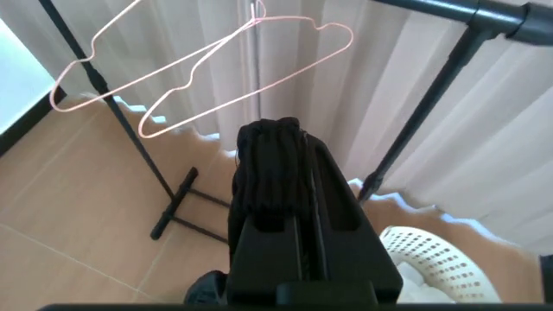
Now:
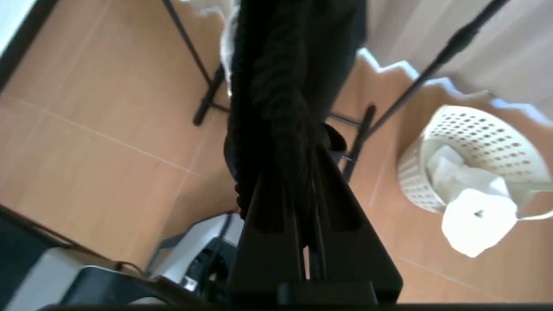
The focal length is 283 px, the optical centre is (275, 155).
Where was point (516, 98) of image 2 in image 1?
[460, 214]
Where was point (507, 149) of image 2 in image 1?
[458, 269]
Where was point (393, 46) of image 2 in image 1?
[344, 165]
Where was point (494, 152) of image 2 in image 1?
[448, 271]
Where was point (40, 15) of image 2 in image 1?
[21, 130]
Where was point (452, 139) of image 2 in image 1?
[408, 256]
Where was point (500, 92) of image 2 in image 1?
[445, 208]
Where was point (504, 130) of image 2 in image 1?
[450, 250]
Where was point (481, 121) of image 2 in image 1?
[428, 240]
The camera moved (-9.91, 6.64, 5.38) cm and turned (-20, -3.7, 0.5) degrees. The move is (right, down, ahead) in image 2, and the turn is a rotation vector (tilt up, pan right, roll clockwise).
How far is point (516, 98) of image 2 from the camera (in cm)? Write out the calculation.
Same point in image 1: (460, 214)
Lens distortion: small
Without the rotation = (460, 214) rotated by (20, 3.7, -0.5) degrees = (485, 113)
Parallax in x = 485 − 516 = -31 px
Pixels from centre = 485 − 275 = 210 px
Depth = (focal length × move right − pixels from centre × move ahead) ÷ parallax = (283 × (-9.91) − 210 × 5.38) ÷ (-31) = (-2804.53 − 1129.8) ÷ (-31) = -3934.33 ÷ (-31) = 126.9 cm
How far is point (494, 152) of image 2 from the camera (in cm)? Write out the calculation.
Same point in image 1: (448, 271)
Lens distortion: small
Without the rotation = (448, 271) rotated by (20, 3.7, -0.5) degrees = (460, 167)
Parallax in x = 460 − 494 = -34 px
Pixels from centre = 460 − 275 = 185 px
Depth = (focal length × move right − pixels from centre × move ahead) ÷ parallax = (283 × (-9.91) − 185 × 5.38) ÷ (-34) = (-2804.53 − 995.3) ÷ (-34) = -3799.83 ÷ (-34) = 111.8 cm
